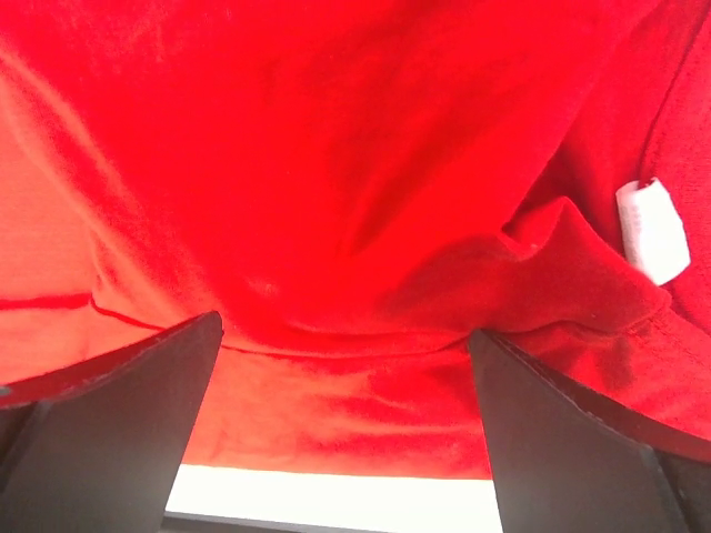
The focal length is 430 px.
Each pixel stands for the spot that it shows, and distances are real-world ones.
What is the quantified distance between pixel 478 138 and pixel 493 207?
20 millimetres

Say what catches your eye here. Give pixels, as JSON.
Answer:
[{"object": "white neck label", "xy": [651, 230]}]

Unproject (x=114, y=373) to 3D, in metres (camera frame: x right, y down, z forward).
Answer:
(-0.053, 0.021, 0.091)

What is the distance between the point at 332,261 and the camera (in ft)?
0.48

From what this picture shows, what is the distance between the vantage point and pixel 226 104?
0.13 meters

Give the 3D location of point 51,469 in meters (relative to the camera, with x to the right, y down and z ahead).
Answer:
(-0.052, 0.033, 0.071)

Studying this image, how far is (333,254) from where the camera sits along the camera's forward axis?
0.15 metres

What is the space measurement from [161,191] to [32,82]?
0.153ft

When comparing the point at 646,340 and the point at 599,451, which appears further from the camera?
the point at 646,340

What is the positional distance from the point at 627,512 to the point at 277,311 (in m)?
0.12

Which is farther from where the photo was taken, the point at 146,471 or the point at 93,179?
the point at 93,179

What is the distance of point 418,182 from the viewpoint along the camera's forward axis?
0.426 feet

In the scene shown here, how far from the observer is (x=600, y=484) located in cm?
7.9

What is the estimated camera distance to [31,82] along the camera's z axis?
12.4 centimetres

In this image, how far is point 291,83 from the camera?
4.73 inches

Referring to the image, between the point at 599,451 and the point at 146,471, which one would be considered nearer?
the point at 599,451

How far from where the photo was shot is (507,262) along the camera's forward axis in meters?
0.13

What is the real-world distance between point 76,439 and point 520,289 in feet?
0.42
